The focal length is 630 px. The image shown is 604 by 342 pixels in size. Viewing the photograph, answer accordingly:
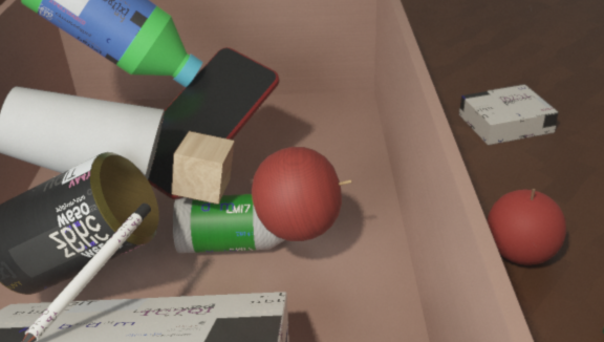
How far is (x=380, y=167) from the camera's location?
679 millimetres

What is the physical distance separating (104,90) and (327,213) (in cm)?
44.0

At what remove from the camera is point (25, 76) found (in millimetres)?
675

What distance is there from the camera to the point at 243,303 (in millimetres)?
435

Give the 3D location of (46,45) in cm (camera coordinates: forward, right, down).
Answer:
(73.1, -29.0, -14.3)

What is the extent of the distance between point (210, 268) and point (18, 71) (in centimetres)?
29.6

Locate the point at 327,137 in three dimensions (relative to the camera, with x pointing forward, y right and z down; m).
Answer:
(0.731, 0.030, -0.038)

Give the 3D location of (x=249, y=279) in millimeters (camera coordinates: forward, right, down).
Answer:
(550, -45, 94)

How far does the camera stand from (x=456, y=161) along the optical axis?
1.287 feet

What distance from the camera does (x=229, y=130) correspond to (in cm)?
58.1

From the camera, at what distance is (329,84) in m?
0.81

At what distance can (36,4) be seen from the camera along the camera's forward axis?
55.2cm

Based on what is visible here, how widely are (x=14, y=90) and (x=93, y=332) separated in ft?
0.74

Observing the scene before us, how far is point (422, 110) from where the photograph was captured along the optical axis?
477mm

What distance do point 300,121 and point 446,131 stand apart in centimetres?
35.9

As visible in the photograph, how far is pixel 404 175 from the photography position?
58.3 cm
